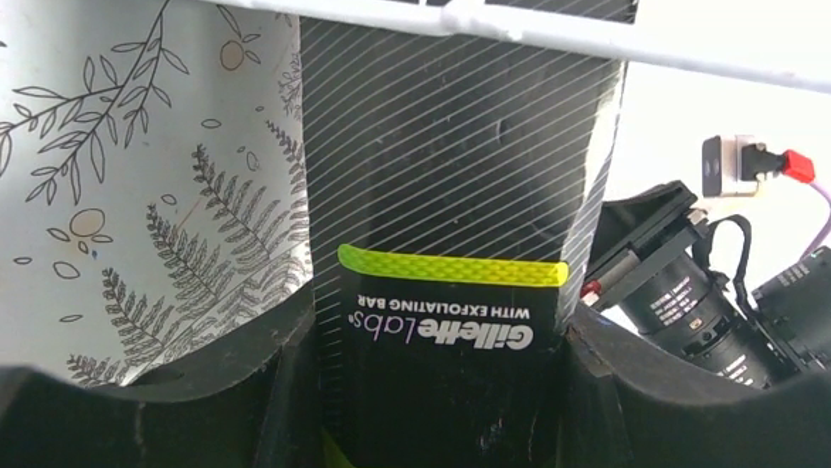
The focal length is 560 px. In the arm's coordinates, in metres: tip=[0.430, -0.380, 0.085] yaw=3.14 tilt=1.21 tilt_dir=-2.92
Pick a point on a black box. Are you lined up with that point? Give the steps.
Black box: pixel (454, 146)
Where the gripper would land, going straight down: (237, 218)
Offset right in the picture ≈ -0.032 m (measured parallel to the ground, though from here the point appears right of the landing spot)
Offset up in the picture ≈ 0.062 m
Picture right, in the arm's axes = (cos(yaw), sin(yaw)) = (cos(3.14), sin(3.14)) = (-1.000, 0.002)
Picture up, in the arm's axes = (-sin(yaw), cos(yaw)) = (-0.002, -1.000)
Move = offset right * picture right + offset up * picture up = -0.032 * (-1.000, 0.002) + 0.062 * (-0.002, -1.000) = (0.032, -0.062) m
Goal = tip + move = (0.430, -0.380) + (0.032, -0.062) = (0.462, -0.442) m
Length of the move = sqrt(0.032^2 + (-0.062)^2) = 0.070 m
Lined up (within 0.02 m)? 0.070 >= 0.02, so no
